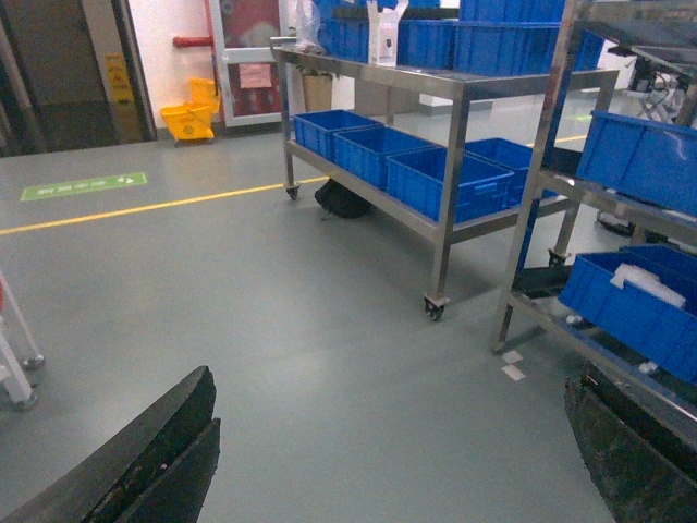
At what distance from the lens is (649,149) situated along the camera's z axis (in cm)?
103.6

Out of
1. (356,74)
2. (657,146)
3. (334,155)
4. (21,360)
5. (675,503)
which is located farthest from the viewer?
(334,155)

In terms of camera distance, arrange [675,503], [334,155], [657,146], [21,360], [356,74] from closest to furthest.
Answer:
[675,503] → [657,146] → [21,360] → [356,74] → [334,155]

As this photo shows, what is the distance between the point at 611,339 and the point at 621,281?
397 millimetres

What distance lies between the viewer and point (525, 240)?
135.8 cm

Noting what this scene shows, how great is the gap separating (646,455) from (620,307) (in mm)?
1363

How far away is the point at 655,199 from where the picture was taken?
103.7 centimetres

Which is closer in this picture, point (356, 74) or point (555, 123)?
point (555, 123)

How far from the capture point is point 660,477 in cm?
7.6

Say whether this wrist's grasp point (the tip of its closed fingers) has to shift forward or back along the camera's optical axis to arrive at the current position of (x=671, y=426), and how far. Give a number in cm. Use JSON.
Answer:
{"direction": "back", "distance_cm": 2.6}

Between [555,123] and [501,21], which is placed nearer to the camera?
[555,123]

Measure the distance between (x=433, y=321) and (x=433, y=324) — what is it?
16 millimetres

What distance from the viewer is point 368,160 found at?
1960mm

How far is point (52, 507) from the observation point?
0.203 feet

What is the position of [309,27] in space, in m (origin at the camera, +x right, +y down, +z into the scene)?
(-0.252, -1.265, 2.249)

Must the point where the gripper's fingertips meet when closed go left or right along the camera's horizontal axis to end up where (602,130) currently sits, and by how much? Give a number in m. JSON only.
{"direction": "right", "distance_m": 0.619}

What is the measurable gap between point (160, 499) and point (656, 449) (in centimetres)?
8.7

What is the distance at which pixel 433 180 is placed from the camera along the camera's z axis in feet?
5.262

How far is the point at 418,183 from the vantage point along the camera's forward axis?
1694 millimetres

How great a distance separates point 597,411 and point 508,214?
1745mm

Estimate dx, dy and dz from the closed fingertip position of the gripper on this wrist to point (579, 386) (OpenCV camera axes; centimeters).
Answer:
(4.3, 0.4, 0.3)

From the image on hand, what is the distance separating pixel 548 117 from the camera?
116.0 centimetres

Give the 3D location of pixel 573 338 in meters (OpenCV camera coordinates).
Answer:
(0.618, 0.188, 1.268)

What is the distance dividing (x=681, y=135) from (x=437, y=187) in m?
0.765

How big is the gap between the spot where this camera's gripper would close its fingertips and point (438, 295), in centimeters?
163.8

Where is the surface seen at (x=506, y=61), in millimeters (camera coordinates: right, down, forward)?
(504, -725, 1494)

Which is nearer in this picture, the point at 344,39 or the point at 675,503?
the point at 675,503
